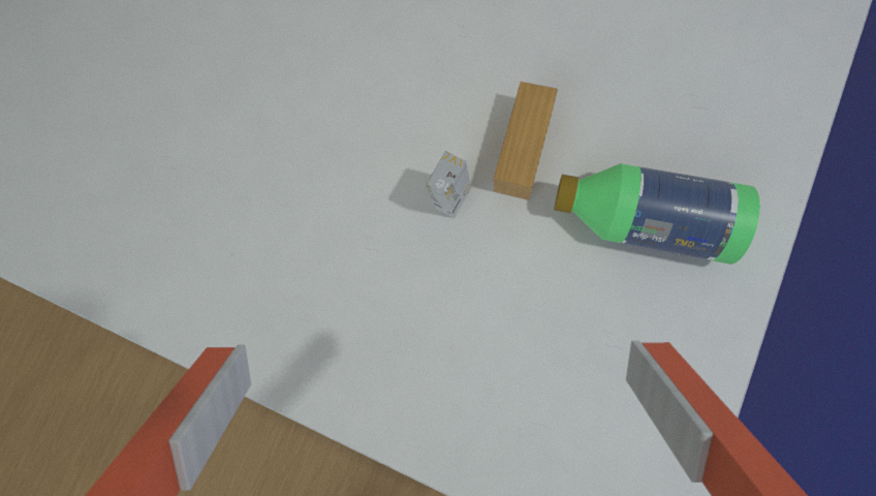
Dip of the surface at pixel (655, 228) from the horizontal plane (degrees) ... 44 degrees
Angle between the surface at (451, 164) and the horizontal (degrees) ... 0 degrees
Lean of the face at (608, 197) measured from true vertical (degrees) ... 55 degrees
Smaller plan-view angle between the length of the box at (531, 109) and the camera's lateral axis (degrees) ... 74 degrees
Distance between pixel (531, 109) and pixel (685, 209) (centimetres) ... 14.4 centimeters
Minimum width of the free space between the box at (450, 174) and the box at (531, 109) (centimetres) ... 2.1 centimeters
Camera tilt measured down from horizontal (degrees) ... 77 degrees
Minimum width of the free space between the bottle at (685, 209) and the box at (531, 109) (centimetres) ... 2.1 centimeters
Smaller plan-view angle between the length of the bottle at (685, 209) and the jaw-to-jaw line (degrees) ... 14 degrees
